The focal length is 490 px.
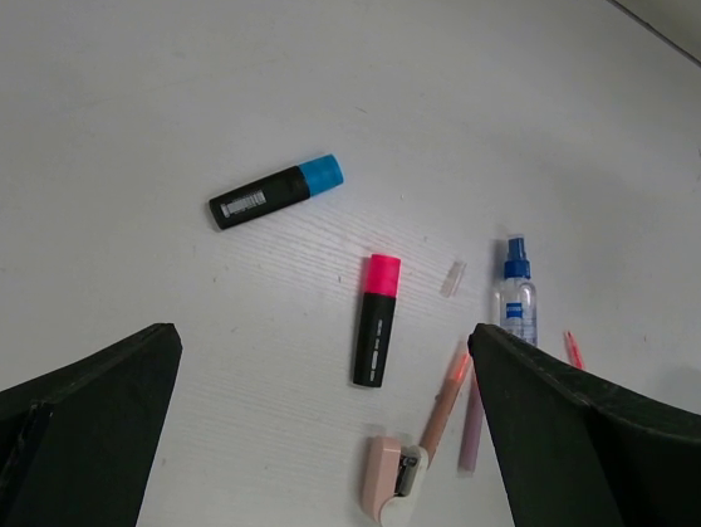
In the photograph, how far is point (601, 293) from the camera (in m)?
0.51

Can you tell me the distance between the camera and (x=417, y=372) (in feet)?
1.35

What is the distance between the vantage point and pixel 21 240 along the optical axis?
12.27 inches

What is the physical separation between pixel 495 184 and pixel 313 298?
21.5cm

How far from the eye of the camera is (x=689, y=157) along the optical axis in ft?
1.97

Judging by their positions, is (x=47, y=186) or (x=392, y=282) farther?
(x=392, y=282)

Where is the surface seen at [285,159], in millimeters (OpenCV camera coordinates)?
(-51, -82, 392)

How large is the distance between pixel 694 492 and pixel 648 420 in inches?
0.78

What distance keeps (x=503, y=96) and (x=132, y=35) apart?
338 millimetres

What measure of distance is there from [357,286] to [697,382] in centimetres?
43.1

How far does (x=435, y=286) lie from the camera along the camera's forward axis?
430 mm

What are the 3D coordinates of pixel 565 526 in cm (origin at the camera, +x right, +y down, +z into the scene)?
(3.9, 4.8, 8.8)

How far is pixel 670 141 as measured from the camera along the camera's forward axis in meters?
0.59

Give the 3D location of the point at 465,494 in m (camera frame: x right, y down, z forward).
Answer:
(0.098, 0.197, 0.412)

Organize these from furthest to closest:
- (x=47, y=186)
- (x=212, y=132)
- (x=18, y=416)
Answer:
(x=212, y=132)
(x=47, y=186)
(x=18, y=416)

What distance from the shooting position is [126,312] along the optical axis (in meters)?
0.33

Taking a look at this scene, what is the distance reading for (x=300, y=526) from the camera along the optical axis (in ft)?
1.16

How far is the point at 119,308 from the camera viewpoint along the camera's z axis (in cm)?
32.9

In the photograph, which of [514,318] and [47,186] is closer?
[47,186]

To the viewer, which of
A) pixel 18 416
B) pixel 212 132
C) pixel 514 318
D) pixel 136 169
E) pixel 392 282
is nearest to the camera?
pixel 18 416

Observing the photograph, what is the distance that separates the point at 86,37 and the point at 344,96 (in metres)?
0.20

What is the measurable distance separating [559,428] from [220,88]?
36.0cm

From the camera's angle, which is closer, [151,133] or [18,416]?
[18,416]
